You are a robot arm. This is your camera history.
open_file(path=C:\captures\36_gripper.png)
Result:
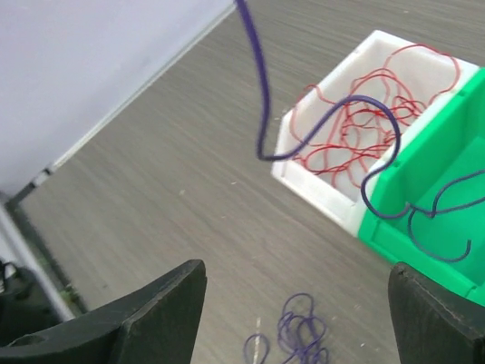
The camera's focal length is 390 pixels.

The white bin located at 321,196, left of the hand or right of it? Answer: Right.
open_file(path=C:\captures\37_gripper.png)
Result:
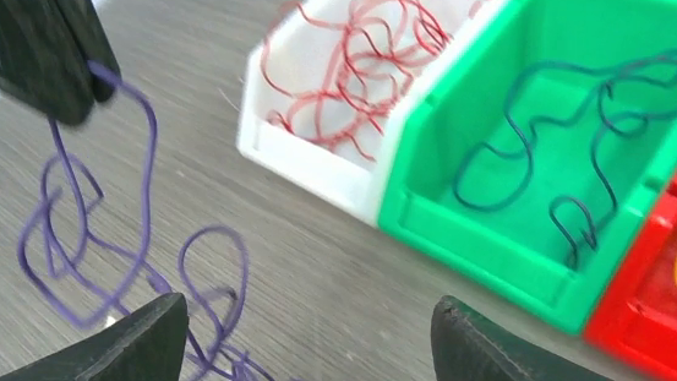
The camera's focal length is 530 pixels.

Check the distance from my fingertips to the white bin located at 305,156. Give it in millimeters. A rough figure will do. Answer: 198mm.
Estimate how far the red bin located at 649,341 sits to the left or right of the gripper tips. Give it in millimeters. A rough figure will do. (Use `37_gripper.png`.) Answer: Right: 148mm.
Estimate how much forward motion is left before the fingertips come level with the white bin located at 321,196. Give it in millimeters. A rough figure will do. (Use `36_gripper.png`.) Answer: 179mm.
